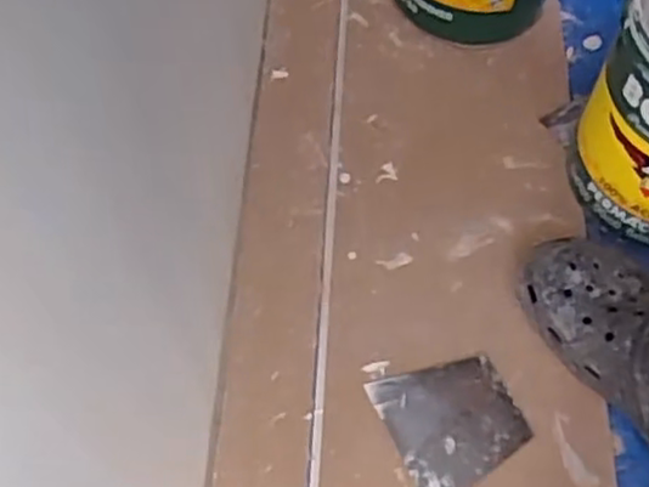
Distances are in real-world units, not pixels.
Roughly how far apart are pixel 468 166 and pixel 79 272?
371 millimetres

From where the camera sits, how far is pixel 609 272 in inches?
25.41

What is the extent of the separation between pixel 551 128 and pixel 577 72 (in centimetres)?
9.7

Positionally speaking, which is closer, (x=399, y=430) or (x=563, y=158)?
(x=399, y=430)

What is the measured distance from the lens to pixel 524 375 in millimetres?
649

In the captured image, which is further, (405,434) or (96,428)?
(96,428)

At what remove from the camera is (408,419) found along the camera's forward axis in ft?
2.081

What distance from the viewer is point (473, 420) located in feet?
2.070

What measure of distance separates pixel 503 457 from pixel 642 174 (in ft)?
0.792

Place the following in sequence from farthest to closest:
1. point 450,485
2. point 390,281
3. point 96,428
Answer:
1. point 96,428
2. point 390,281
3. point 450,485

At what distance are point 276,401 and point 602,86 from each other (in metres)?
0.355

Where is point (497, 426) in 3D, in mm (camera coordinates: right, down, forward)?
(131, 139, 627)

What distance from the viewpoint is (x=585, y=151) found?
2.268 ft

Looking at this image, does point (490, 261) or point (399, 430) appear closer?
point (399, 430)

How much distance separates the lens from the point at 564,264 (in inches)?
25.02

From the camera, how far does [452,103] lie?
79.4 cm

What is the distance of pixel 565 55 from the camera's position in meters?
0.832

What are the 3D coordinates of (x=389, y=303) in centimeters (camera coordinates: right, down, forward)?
(5.4, 4.9, 68.6)

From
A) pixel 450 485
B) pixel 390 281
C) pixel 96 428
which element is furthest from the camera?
pixel 96 428

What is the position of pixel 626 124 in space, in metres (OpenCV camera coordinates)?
(0.227, -0.089, 0.620)

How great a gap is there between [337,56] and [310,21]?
2.58 inches

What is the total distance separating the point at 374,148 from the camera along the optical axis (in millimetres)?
766

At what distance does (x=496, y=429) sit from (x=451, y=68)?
367 mm
